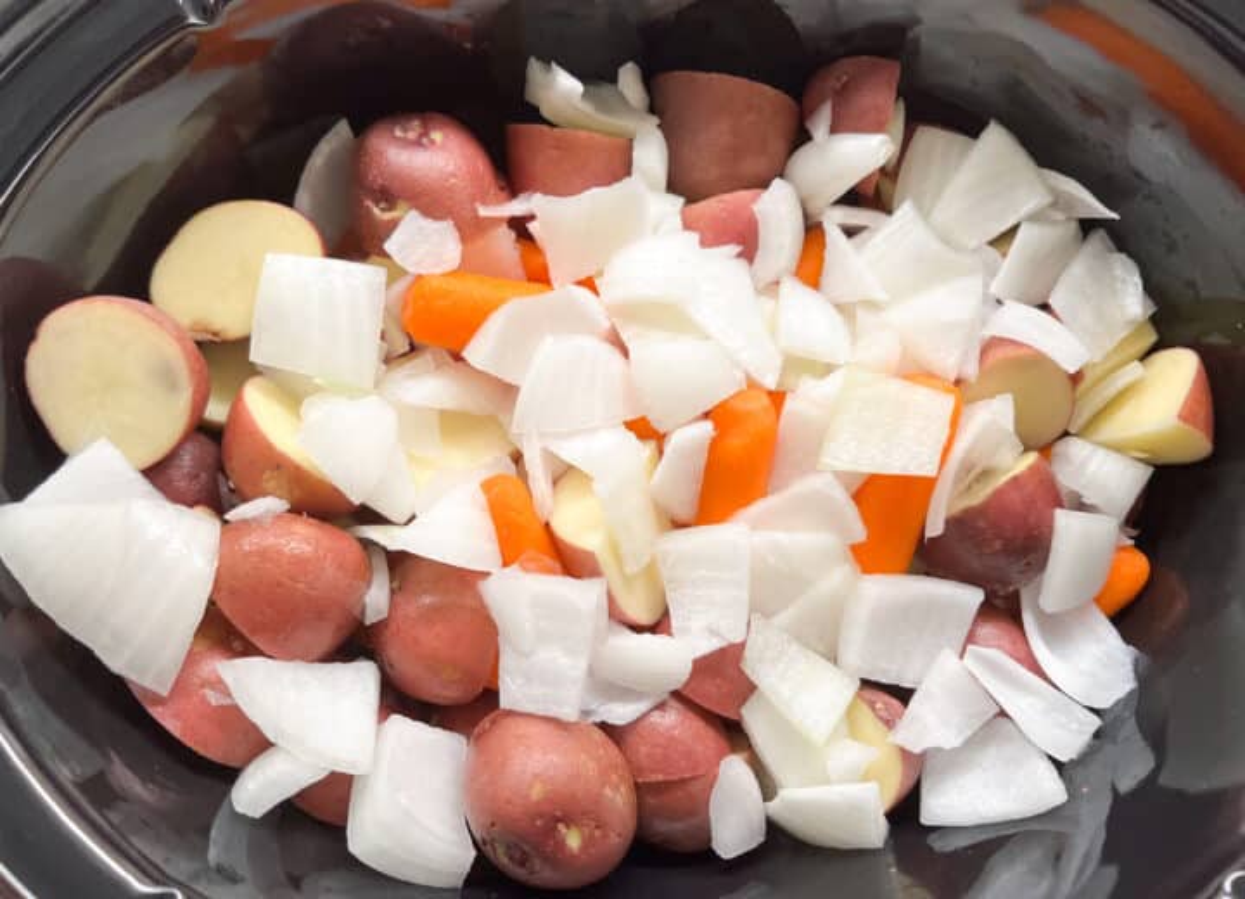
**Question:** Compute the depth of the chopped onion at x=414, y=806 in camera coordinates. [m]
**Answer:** 0.466

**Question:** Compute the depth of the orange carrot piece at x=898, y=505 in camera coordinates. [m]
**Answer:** 0.490

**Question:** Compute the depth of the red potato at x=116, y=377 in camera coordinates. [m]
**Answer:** 0.469

